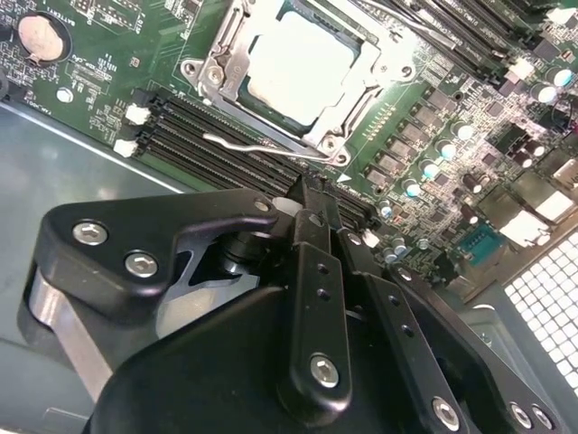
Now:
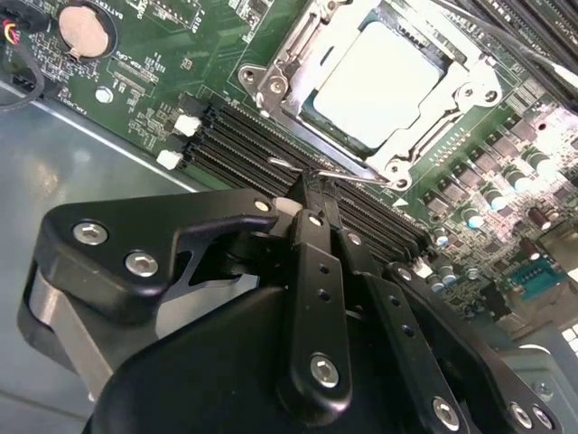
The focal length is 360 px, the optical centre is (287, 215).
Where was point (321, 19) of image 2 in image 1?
[244, 12]
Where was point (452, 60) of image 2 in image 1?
[363, 40]
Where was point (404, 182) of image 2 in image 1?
[343, 157]
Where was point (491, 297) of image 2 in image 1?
[443, 265]
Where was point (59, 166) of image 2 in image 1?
[29, 164]
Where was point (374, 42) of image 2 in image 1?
[292, 29]
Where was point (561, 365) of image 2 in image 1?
[503, 319]
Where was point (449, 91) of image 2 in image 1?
[366, 69]
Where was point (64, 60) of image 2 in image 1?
[27, 65]
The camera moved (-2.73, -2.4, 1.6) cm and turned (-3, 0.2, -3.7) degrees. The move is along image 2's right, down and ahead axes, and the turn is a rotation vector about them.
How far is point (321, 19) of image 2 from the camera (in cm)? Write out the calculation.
In image 1: (244, 12)
Lens distortion: small
Without the rotation = (244, 12) rotated by (3, -0.2, 3.7) degrees = (256, -16)
Shift in x = 256 - 321 = -65 px
Pixels from centre = 256 - 287 = -31 px
Depth = (focal length * move right - pixels from centre * move ahead) / shift = (360 * (-2.73) - (-31) * 1.6) / (-65) = (-982.8 - (-49.6)) / (-65) = -933.2 / (-65) = 14.4 cm
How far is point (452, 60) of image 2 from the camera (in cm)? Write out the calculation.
In image 1: (363, 40)
Lens distortion: small
Without the rotation = (363, 40) rotated by (3, -0.2, 3.7) degrees = (376, 22)
Shift in x = 376 - 452 = -76 px
Pixels from centre = 376 - 287 = 89 px
Depth = (focal length * move right - pixels from centre * move ahead) / shift = (360 * (-2.73) - 89 * 1.6) / (-76) = (-982.8 - 142.4) / (-76) = -1125.2 / (-76) = 14.8 cm
